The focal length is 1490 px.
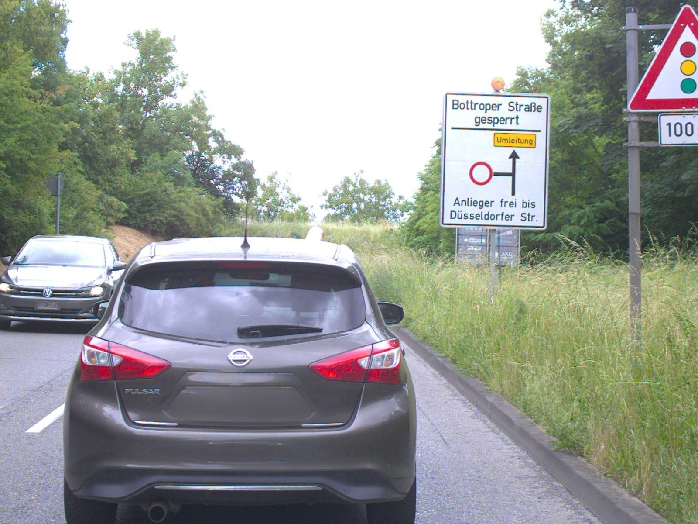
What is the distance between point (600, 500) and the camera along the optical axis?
8411 mm

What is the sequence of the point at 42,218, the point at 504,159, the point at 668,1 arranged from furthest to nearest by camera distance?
the point at 42,218, the point at 668,1, the point at 504,159

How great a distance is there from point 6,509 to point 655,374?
3.82 metres

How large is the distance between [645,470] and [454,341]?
419 inches

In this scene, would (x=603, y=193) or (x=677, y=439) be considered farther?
(x=603, y=193)

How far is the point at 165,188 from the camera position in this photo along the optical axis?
234 ft

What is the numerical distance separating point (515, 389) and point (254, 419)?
6.54 meters

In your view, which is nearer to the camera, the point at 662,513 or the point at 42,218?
the point at 662,513

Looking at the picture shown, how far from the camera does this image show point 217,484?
6.83 metres

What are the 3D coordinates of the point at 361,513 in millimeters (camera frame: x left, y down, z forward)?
(-59, 1146, 6870)

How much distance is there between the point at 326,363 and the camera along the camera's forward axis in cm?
699

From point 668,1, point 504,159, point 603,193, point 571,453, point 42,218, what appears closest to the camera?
point 571,453

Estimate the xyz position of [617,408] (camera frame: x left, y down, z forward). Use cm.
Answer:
(-163, 88, 911)

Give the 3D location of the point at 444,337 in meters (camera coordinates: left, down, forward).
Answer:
(-1.24, 0.97, 19.40)

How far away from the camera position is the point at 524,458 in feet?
35.0

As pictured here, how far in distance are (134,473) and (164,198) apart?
65.1m

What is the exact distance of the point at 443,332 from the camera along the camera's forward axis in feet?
65.0

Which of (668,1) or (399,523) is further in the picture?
(668,1)

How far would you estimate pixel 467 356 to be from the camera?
16.9 meters

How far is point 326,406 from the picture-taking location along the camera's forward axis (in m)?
6.99

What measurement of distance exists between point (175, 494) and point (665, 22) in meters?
28.8

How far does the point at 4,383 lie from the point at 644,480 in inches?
332

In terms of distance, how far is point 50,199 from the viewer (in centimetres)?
3810
